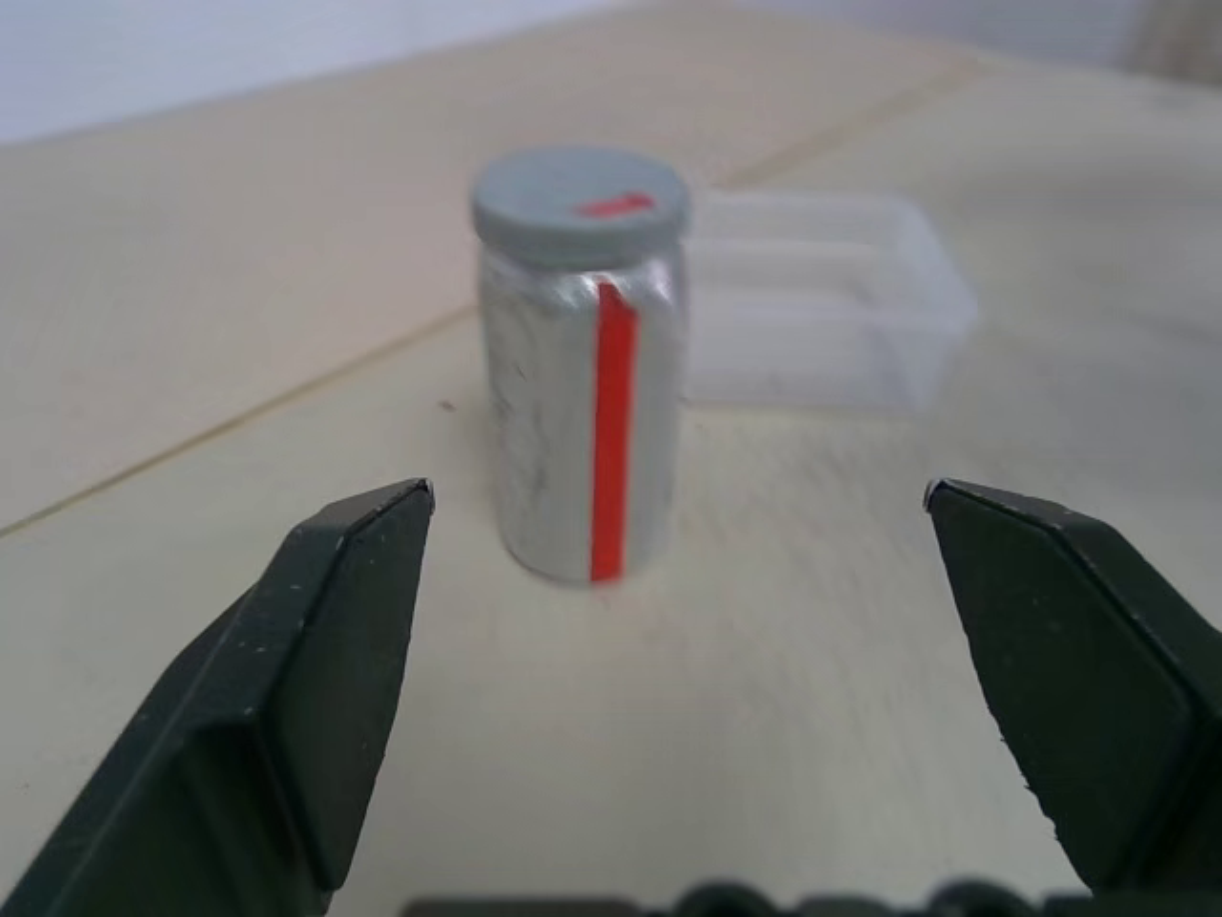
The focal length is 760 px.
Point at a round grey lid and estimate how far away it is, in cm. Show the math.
Location: (583, 209)
Edge pixels: (472, 207), (688, 207)
Apparent size = 688 − 472 = 216 px
Real size ≈ 4.5 cm
Distance = focal length × real size / apparent size = 760 × 4.5 / 216 = 15.8 cm
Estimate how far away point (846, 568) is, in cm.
21.9
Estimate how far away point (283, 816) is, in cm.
6.4
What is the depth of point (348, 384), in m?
0.29
